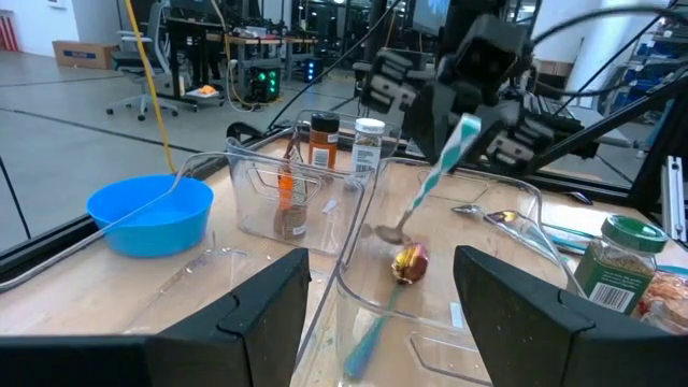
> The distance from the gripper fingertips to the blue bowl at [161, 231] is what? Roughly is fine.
12 inches.
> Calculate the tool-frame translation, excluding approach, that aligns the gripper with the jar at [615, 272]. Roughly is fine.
Right 9 inches and down 4 inches.
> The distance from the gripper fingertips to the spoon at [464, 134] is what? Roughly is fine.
7 inches.
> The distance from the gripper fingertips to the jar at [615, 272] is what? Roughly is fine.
12 inches.
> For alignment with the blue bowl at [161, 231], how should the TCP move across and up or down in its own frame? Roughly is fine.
Left 8 inches and down 4 inches.
